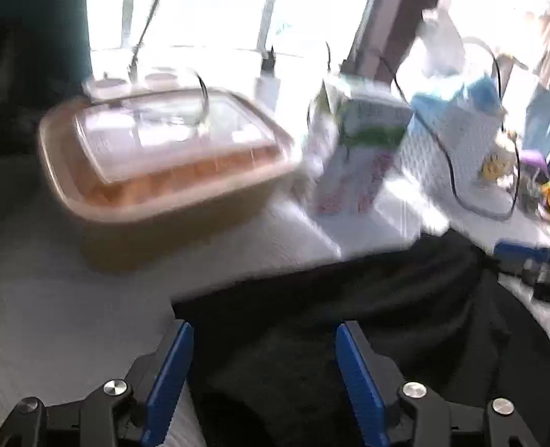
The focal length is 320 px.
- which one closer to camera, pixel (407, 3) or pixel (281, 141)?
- pixel (281, 141)
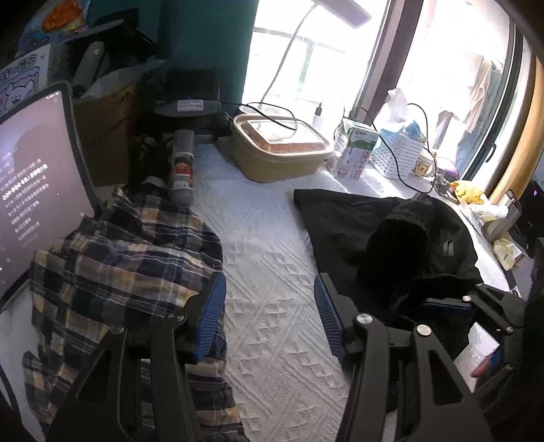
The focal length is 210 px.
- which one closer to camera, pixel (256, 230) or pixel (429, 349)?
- pixel (429, 349)
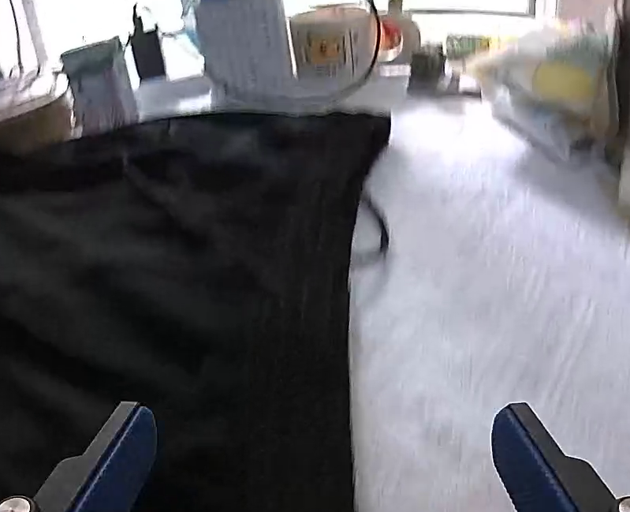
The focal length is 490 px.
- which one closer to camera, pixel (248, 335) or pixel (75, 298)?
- pixel (248, 335)
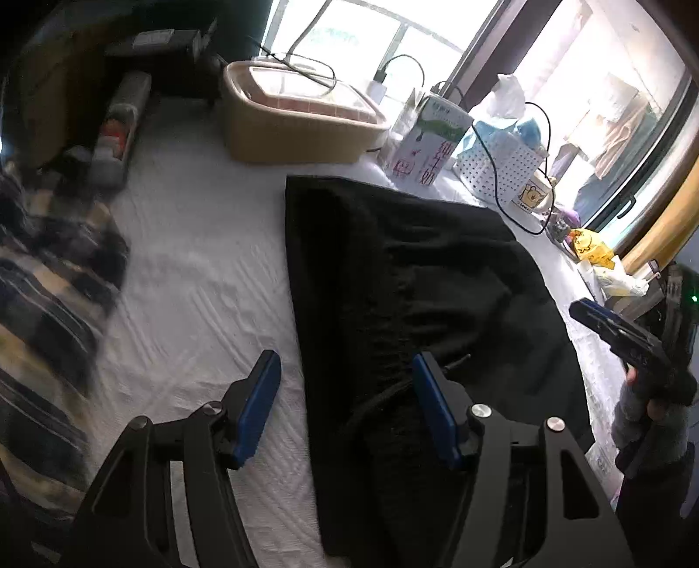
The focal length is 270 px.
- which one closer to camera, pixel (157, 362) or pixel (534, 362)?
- pixel (157, 362)
